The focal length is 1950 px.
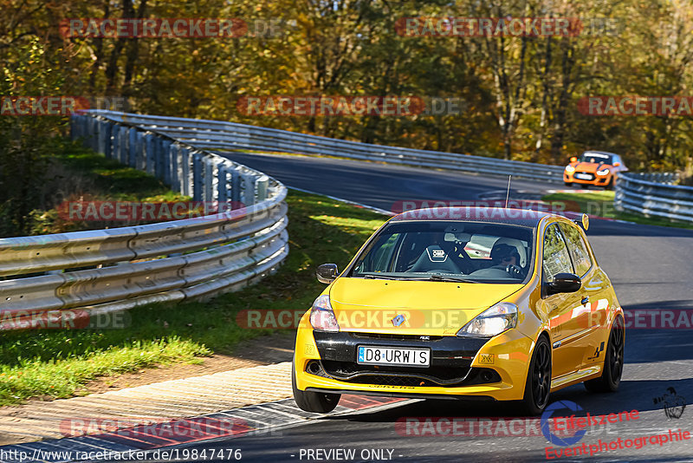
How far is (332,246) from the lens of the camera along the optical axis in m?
31.7

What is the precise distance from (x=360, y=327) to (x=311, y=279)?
1408 centimetres

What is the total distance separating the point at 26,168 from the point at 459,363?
21.0 m

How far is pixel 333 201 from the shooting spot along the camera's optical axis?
44187 millimetres

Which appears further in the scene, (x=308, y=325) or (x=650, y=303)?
(x=650, y=303)

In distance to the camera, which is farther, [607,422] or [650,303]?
[650,303]

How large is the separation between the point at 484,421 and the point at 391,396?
0.75 m

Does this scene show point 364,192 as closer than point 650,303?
No

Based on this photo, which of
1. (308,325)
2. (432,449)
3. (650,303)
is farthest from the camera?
(650,303)

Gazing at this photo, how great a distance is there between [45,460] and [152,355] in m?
6.54

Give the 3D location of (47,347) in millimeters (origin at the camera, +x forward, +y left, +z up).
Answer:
(17047, 2613, -1010)

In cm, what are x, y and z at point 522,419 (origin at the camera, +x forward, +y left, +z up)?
(1401, -126, -135)

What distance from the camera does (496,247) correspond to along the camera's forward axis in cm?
1573

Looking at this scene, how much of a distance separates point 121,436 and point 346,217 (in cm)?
2584

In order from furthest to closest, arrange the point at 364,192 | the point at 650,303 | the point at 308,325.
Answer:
the point at 364,192
the point at 650,303
the point at 308,325

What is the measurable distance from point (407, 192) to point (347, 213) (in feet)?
44.5

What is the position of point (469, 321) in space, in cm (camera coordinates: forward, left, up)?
(1361, -85, -63)

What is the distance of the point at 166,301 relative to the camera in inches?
826

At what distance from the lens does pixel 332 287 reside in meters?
15.2

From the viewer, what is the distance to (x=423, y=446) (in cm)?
1224

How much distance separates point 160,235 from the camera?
21.0 metres

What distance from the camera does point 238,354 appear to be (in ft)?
64.7

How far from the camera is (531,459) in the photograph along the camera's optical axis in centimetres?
1155
